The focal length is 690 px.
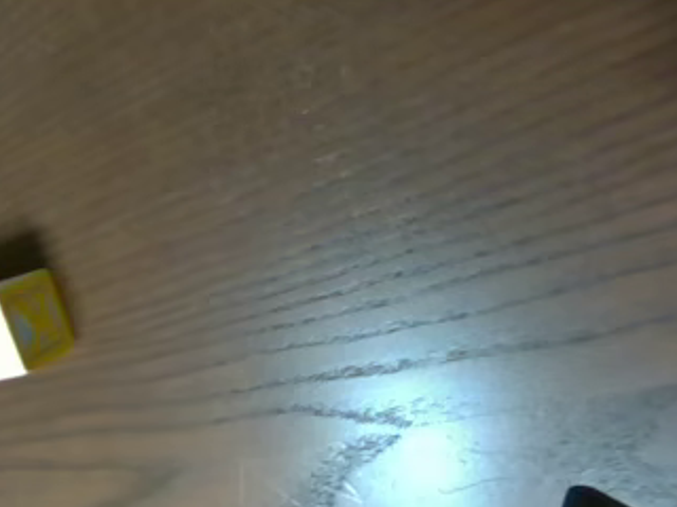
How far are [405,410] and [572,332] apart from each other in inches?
2.00

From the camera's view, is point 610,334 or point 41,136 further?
point 41,136

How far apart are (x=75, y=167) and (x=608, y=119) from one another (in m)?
0.154

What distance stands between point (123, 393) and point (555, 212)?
151mm

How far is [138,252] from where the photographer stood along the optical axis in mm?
220

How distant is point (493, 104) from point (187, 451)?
0.485ft

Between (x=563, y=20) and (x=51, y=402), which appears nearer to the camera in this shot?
(x=563, y=20)

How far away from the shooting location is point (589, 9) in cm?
17.4

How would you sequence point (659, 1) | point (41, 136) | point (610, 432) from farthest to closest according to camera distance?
point (41, 136) → point (610, 432) → point (659, 1)

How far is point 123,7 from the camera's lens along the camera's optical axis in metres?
0.200

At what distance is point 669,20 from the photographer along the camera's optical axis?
0.560 ft

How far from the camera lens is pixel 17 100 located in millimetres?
217

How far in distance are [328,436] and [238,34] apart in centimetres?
12.4

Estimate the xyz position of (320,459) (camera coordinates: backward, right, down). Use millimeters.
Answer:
(-220, -6, 66)

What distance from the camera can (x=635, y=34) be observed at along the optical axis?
0.173 meters

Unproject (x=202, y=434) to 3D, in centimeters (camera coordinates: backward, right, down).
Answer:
(-22.9, -4.7, 6.2)

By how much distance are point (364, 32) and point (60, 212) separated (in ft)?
0.378

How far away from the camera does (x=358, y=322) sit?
0.206 m

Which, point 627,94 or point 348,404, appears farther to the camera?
point 348,404

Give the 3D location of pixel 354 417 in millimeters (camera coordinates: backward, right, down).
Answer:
(-213, 4, 51)

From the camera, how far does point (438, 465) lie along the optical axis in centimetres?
21.0

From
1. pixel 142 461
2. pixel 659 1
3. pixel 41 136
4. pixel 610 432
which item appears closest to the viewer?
pixel 659 1

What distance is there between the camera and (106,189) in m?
0.217
